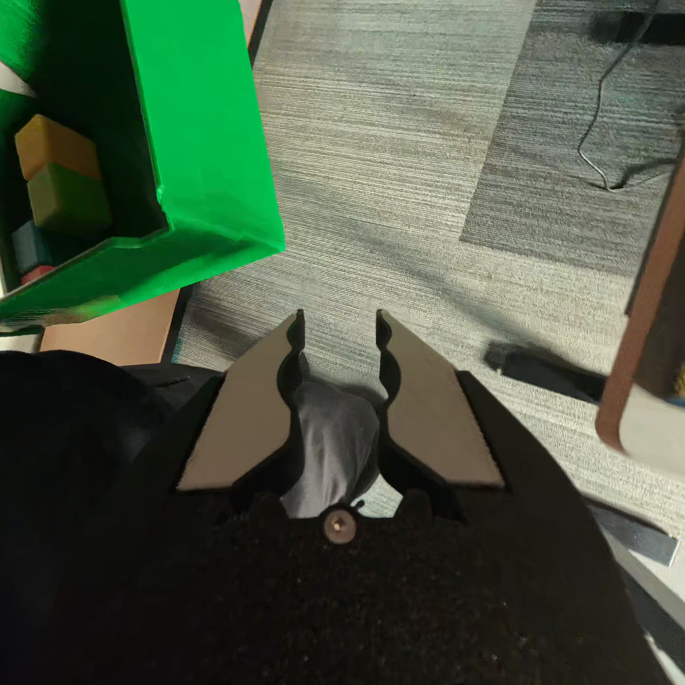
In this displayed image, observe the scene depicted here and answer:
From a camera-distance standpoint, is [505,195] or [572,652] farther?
[505,195]

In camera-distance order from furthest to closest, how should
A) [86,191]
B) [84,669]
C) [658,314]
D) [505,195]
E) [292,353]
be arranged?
[505,195]
[86,191]
[658,314]
[292,353]
[84,669]

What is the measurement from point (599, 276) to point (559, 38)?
763 mm

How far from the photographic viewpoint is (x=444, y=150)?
97.1 cm

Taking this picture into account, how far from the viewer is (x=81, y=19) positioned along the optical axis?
205mm

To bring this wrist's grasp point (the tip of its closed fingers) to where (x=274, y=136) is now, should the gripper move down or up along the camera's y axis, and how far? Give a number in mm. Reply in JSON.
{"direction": "up", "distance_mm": 794}

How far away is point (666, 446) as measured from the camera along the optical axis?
225 mm

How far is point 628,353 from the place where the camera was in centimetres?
24.5

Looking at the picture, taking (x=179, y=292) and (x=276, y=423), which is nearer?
(x=276, y=423)

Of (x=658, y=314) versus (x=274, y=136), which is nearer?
(x=658, y=314)

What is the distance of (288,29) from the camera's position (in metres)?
1.133

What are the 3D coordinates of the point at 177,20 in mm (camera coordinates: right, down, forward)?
(-77, -151, 134)

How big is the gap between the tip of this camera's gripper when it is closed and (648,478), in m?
1.135

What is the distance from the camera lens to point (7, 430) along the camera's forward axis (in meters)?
0.153

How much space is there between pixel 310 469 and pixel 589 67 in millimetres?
1383

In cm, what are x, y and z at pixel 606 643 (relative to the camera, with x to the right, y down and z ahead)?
(3.8, 4.4, 4.2)

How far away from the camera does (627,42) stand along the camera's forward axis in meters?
0.851

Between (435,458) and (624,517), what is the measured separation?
1.139 m

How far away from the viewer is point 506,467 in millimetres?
66

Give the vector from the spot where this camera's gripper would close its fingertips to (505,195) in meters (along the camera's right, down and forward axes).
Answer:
(0.522, -0.456, 0.766)

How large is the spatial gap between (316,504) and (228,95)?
10.52 inches

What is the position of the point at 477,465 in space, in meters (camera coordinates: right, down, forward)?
(0.031, 0.029, 0.067)

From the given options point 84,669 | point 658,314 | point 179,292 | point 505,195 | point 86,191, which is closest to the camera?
point 84,669

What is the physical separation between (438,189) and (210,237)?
1.023m

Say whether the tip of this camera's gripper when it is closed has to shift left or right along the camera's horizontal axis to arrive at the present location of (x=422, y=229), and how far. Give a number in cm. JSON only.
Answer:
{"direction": "right", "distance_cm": 27.4}

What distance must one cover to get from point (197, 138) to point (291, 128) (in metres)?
1.227

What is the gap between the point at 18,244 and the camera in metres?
0.256
